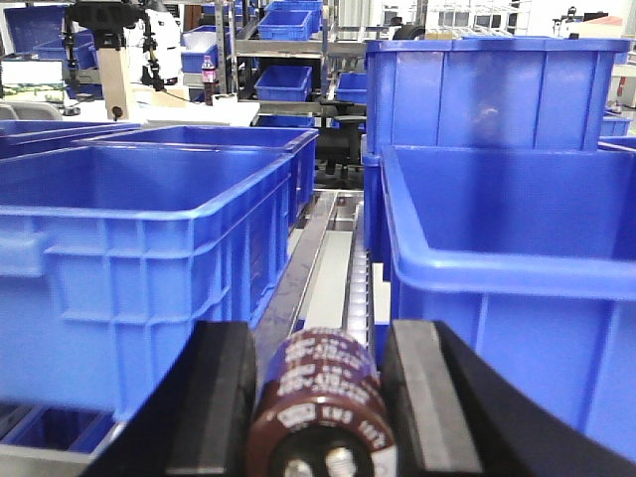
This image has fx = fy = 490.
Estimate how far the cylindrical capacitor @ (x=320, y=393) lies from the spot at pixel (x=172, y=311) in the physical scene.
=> 26.5 centimeters
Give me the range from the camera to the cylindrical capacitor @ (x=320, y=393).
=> 9.8 centimeters
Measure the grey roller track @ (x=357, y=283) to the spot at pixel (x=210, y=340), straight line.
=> 59.6 centimeters
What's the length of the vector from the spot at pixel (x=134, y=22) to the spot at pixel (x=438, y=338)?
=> 201.0 centimeters
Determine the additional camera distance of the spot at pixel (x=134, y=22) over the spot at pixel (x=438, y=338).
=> 172.5 centimeters
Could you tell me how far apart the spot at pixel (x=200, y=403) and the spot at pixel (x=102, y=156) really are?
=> 72.4 centimeters
